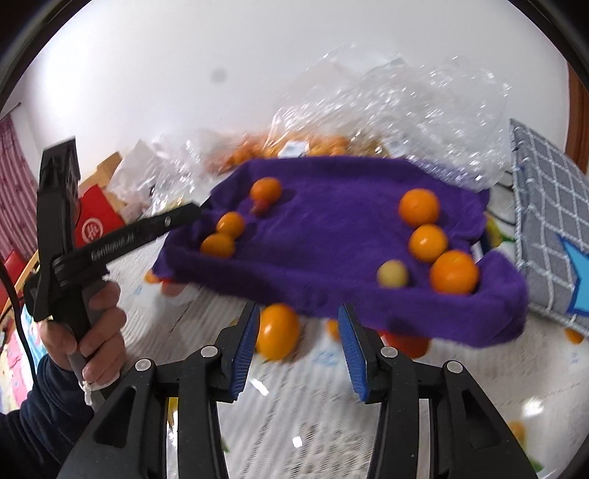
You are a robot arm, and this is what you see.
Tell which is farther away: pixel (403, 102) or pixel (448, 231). Pixel (403, 102).
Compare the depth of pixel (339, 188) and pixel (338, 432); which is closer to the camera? Pixel (338, 432).
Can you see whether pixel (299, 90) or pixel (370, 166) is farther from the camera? Pixel (299, 90).
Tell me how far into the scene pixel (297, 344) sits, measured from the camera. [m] 0.165 m.
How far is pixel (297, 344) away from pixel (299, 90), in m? 0.419 m.
